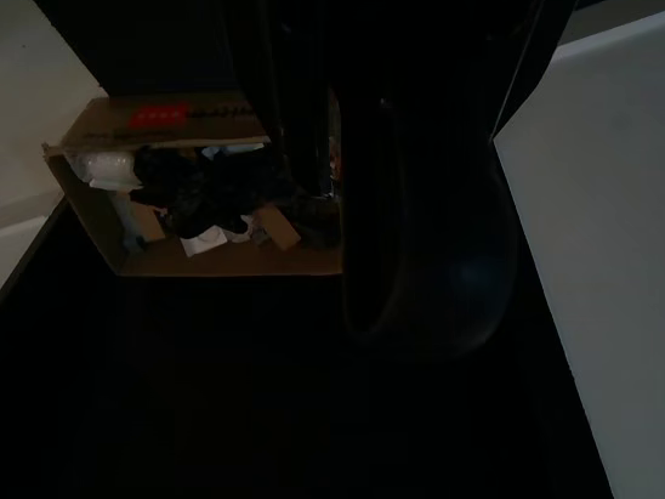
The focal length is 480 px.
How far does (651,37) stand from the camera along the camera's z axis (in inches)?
24.37

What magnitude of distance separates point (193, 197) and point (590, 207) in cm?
51.3

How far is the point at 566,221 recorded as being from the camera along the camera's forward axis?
0.461 meters

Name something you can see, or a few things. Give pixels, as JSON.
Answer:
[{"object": "thick dark shaft", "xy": [422, 234]}]

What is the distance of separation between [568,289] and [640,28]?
1.492 ft

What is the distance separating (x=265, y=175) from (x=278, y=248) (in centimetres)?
13.9

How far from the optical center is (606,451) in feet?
1.063

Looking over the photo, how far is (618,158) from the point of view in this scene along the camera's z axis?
0.493 meters

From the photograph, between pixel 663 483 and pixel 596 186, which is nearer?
pixel 663 483

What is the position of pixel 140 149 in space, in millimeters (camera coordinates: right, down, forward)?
(-283, -146, 695)

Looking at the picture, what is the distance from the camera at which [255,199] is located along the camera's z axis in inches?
30.54

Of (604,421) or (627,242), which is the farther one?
(627,242)

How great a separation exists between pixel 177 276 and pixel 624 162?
676mm

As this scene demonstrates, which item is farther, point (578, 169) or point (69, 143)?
point (69, 143)

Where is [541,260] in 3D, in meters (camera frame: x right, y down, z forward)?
(0.192, 0.010, 0.440)

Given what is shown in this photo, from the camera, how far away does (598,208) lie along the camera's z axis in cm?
45.8

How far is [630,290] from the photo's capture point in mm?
390

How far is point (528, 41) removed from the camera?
0.065 m
